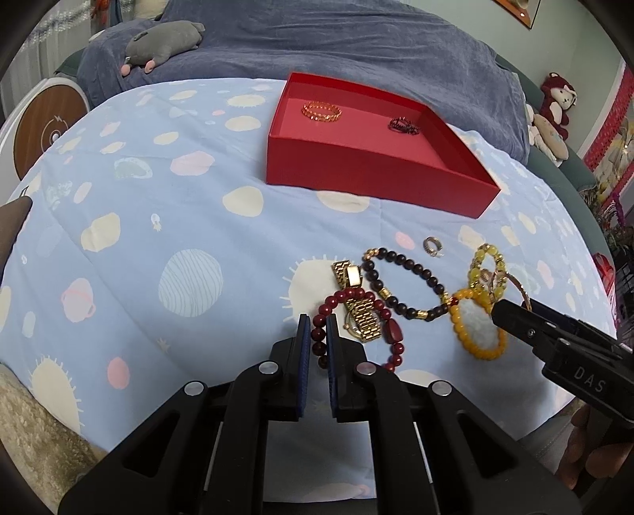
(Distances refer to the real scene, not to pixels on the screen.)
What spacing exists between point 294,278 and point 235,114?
260mm

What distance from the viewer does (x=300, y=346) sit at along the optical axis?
0.092 metres

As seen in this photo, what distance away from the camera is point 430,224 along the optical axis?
21.6cm

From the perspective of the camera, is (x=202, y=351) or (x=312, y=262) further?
(x=312, y=262)

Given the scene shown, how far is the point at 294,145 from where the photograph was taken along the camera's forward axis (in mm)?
171

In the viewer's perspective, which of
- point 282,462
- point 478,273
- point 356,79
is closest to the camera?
point 282,462

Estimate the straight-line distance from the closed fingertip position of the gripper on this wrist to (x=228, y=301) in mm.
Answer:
55

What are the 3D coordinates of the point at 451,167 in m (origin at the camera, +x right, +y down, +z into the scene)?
(0.187, -0.125, 0.286)

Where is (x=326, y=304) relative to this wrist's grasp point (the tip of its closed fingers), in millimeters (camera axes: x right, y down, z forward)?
(6, -6, 16)

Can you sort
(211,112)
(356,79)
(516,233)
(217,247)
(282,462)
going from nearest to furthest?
(282,462)
(217,247)
(516,233)
(211,112)
(356,79)

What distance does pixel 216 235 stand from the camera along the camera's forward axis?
16.5 cm

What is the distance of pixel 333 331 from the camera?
106 mm

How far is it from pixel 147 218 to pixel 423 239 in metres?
0.236

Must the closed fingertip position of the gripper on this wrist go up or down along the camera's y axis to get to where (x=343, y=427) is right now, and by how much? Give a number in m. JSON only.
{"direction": "down", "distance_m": 0.059}

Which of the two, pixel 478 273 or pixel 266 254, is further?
pixel 478 273

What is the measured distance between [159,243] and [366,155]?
6.75 inches

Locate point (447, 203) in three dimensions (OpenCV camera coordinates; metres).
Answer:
(0.134, -0.056, 0.221)

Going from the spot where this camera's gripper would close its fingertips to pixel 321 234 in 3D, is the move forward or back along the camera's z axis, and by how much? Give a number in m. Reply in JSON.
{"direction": "forward", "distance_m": 0.052}

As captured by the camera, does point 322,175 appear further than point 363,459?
Yes

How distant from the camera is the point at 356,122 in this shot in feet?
1.046

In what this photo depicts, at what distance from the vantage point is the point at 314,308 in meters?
0.149

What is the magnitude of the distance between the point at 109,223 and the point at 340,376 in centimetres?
21.1

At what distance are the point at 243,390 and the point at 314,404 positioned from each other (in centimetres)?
6.9

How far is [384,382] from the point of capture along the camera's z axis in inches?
2.71

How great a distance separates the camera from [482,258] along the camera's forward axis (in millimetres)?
203

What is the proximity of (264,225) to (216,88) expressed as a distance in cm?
36.5

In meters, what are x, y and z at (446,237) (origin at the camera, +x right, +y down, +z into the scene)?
(0.124, -0.020, 0.211)
